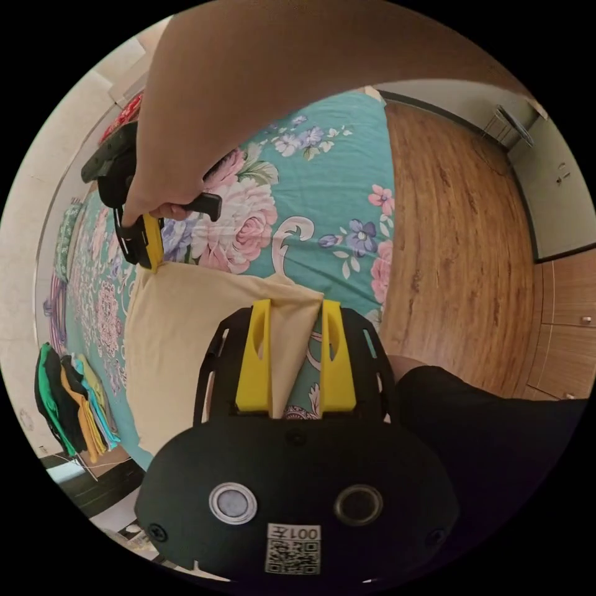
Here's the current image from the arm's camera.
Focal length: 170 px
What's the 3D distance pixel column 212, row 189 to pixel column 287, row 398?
roughly 36.9 cm
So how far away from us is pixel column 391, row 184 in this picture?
It's 20.0 cm away.
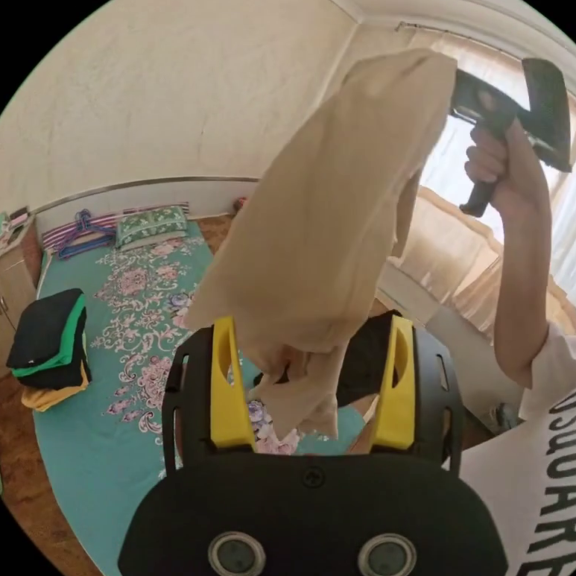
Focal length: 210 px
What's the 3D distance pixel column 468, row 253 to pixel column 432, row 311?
roughly 56.6 cm
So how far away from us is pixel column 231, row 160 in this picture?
It's 180.5 cm away.
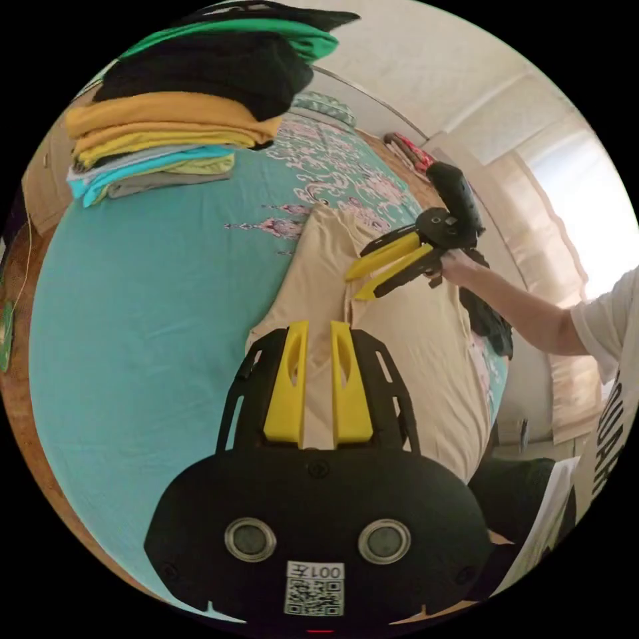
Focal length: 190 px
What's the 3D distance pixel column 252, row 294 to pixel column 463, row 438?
roughly 53.5 cm
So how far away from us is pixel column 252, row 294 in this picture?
It's 23.5 cm away.
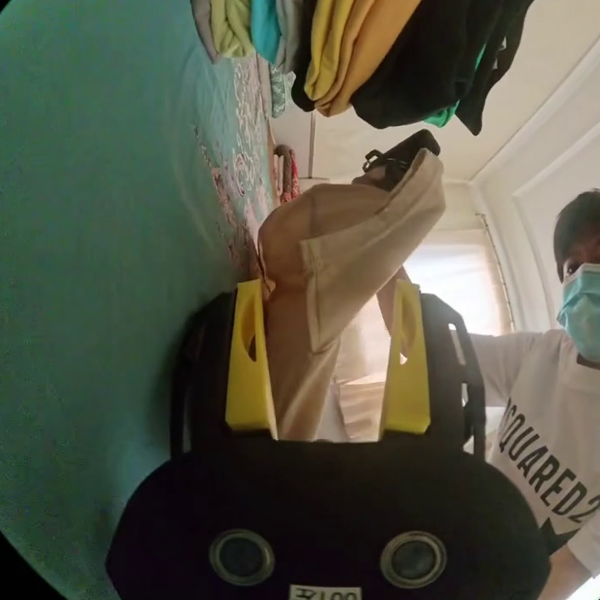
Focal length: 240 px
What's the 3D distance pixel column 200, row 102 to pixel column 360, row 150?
roughly 236.2 cm
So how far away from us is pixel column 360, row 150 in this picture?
It's 203.7 cm away.
